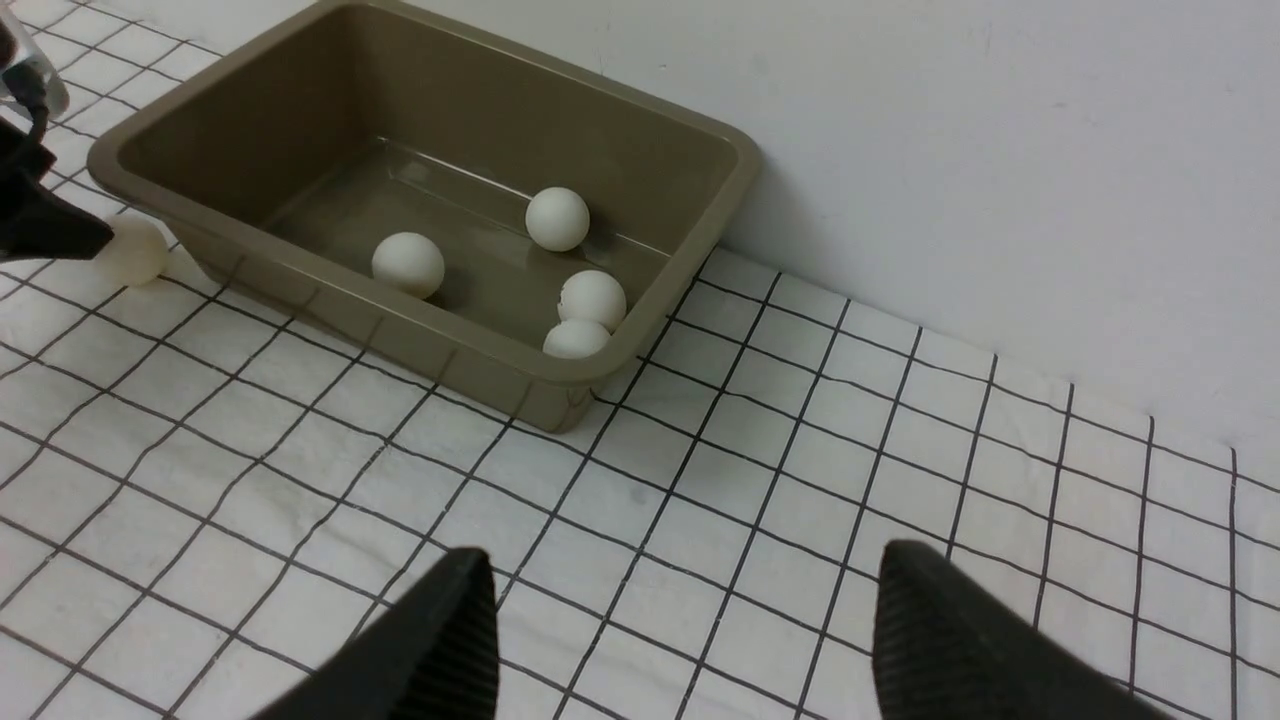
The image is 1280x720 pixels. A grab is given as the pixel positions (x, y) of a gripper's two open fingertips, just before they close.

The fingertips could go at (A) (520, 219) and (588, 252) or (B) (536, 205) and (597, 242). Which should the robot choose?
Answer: A

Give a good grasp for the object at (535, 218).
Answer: [[503, 210], [611, 258]]

